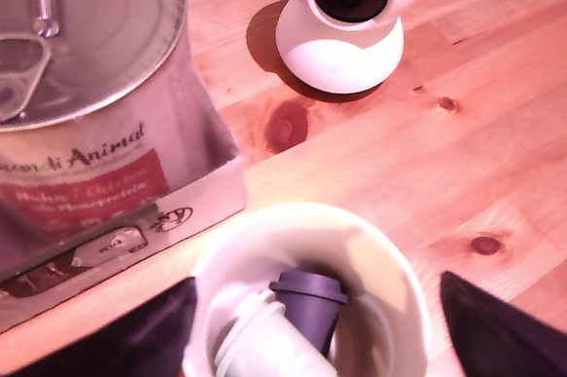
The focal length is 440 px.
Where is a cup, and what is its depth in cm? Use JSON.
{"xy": [305, 213], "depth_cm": 16.9}
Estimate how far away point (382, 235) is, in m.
0.163
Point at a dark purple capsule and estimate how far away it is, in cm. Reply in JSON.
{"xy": [311, 304], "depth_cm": 17.7}
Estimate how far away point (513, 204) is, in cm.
25.8
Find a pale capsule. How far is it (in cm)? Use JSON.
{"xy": [277, 366], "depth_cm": 15.2}
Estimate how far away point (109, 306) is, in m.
0.212
